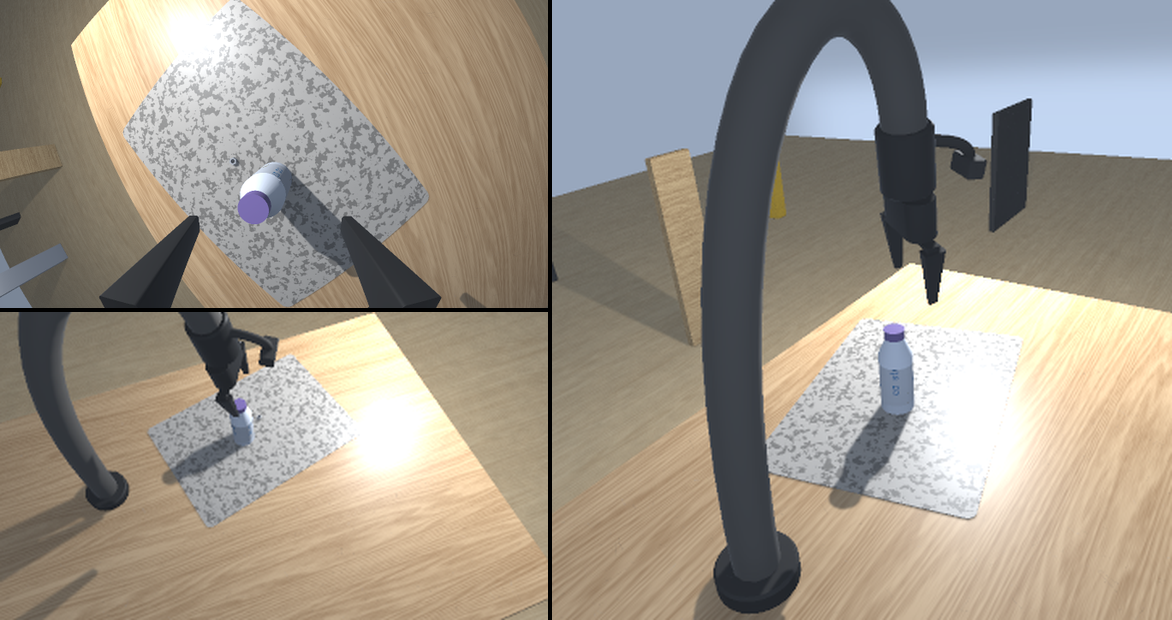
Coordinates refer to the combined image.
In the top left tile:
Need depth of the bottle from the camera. 9 inches.
